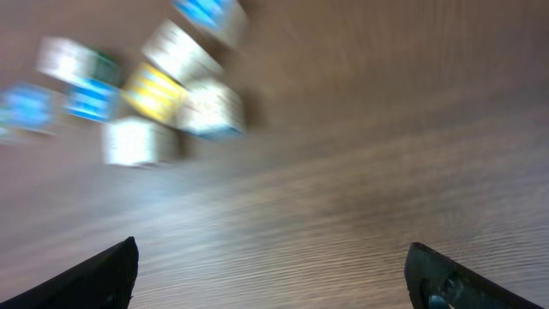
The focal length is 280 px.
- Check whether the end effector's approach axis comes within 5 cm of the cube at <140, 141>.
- No
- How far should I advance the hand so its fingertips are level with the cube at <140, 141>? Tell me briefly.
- Approx. 11.4 cm.
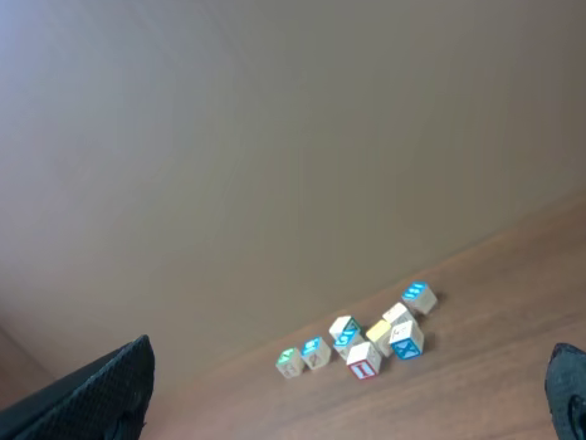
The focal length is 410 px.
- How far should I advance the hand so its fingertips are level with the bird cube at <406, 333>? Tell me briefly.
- Approx. 30.9 cm.
